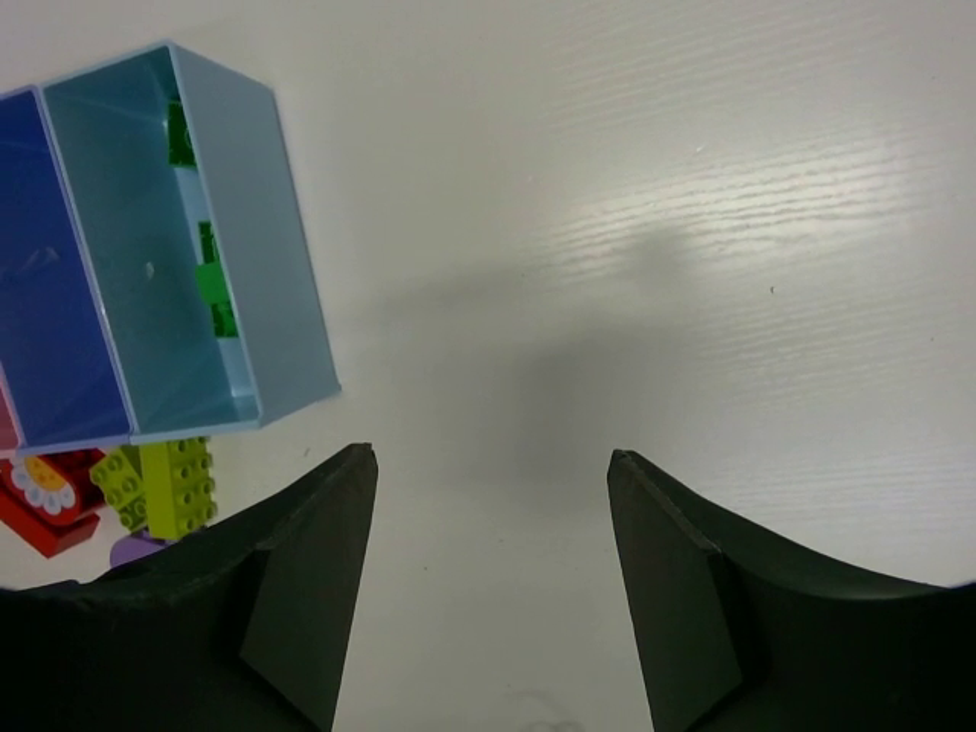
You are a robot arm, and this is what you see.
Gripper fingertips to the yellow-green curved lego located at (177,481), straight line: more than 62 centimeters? No.
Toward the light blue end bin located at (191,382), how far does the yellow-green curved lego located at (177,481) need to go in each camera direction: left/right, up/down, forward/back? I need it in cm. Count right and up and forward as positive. (1.9, 5.8, -2.1)
